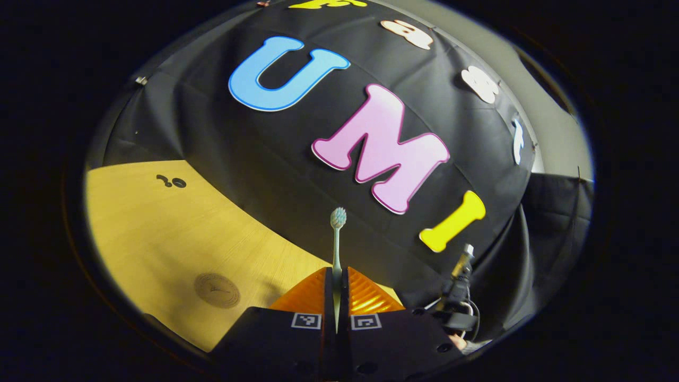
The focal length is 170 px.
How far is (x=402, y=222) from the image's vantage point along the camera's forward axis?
553 millimetres

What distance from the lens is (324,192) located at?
0.504 m

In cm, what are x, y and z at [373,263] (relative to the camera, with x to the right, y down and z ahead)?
(13.7, 31.2, 61.6)

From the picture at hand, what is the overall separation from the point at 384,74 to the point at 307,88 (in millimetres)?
237

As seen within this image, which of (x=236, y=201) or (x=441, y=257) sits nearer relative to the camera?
(x=236, y=201)

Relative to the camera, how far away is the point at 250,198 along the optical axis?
517mm

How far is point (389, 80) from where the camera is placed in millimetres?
384

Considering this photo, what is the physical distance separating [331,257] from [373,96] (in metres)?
0.639

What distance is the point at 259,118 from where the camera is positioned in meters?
0.405

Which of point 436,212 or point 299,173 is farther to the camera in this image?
point 436,212

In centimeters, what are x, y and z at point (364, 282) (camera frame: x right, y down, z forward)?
(1.9, 7.5, 11.1)

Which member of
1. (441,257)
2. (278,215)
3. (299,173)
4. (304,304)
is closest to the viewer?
(304,304)

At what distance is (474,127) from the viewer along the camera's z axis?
1.454ft

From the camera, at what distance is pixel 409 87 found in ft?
1.295

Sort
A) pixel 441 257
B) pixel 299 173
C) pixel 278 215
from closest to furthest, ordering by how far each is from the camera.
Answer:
pixel 299 173 → pixel 278 215 → pixel 441 257

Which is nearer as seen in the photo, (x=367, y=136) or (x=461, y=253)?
(x=367, y=136)

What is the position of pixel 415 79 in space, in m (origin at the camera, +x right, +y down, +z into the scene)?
(0.244, -0.422, 0.384)

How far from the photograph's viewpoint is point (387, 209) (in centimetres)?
53.2

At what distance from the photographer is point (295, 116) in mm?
411

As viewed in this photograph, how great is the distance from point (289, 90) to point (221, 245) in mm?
504

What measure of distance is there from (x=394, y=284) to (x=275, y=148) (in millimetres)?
806

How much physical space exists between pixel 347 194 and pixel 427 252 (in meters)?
0.455

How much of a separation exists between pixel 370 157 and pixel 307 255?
0.440 m
